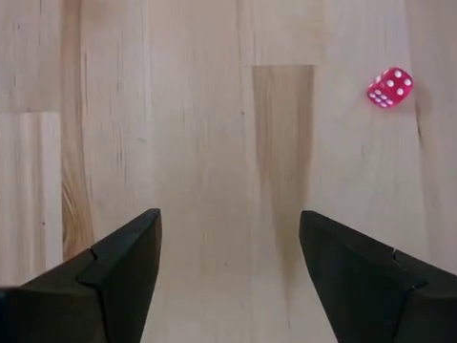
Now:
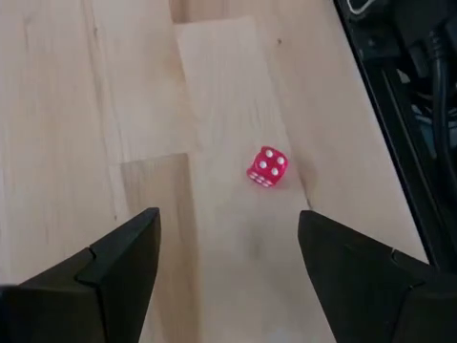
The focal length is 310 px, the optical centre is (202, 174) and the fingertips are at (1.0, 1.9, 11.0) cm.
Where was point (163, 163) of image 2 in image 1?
[291, 73]
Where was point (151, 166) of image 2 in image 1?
[279, 75]
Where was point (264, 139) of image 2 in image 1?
[390, 60]
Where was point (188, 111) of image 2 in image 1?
[319, 24]
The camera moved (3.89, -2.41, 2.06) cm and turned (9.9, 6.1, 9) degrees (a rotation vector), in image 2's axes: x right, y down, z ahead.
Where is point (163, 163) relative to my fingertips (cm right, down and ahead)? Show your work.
Match in image 1: (291, 73)
Lens distortion: small
Without the rotation = (291, 73) rotated by (-9.9, -6.1, -9) degrees = (242, 122)
Disparity in x = 242 - 163 = 79 px
Pixels from centre = 242 - 202 = 40 px
Depth = (focal length · move right - pixels from centre · move ahead) / disparity = (310 · 3.89 - 40 · 2.06) / 79 = (1205.9 - 82.4) / 79 = 1123.5 / 79 = 14.2 cm
Right of the camera = (x - centre x) · depth / focal length = (163 - 202) · 14.2 / 310 = -1.8 cm
Down from the camera = (y - centre y) · depth / focal length = (163 - 174) · 14.2 / 310 = -0.5 cm
Offset = (right, down, depth) - fingertips = (-1.8, -0.5, 14.2) - (1.0, 1.9, 11.0) = (-2.8, -2.4, 3.2) cm
Between the fingers? no
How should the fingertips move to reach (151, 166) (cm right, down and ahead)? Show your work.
Match in image 1: (279, 75)
Lens distortion: small
Without the rotation = (279, 75) rotated by (-9.9, -6.1, -9) degrees = (231, 125)
Disparity in x = 231 - 151 = 80 px
Pixels from centre = 231 - 202 = 29 px
Depth = (focal length · move right - pixels from centre · move ahead) / disparity = (310 · 3.89 - 29 · 2.06) / 80 = (1205.9 - 59.74) / 80 = 1146.16 / 80 = 14.3 cm
Right of the camera = (x - centre x) · depth / focal length = (151 - 202) · 14.3 / 310 = -2.4 cm
Down from the camera = (y - centre y) · depth / focal length = (166 - 174) · 14.3 / 310 = -0.4 cm
Offset = (right, down, depth) - fingertips = (-2.4, -0.4, 14.3) - (1.0, 1.9, 11.0) = (-3.4, -2.3, 3.3) cm
Between the fingers? no
